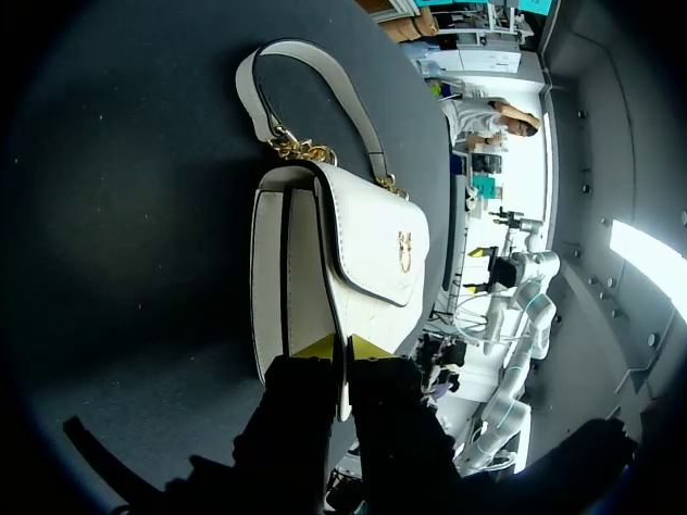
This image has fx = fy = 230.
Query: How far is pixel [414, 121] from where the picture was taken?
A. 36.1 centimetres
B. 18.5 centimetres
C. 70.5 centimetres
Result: A.
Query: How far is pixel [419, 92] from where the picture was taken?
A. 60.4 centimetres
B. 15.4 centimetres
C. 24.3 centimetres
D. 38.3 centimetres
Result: D.
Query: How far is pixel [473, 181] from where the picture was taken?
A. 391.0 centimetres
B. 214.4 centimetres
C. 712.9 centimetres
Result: A.
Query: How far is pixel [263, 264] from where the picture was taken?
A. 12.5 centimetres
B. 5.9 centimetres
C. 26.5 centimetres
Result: A.
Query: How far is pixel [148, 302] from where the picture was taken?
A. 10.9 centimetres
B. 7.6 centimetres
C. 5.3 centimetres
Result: B.
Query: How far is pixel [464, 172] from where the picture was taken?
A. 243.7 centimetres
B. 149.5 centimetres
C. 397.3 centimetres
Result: C.
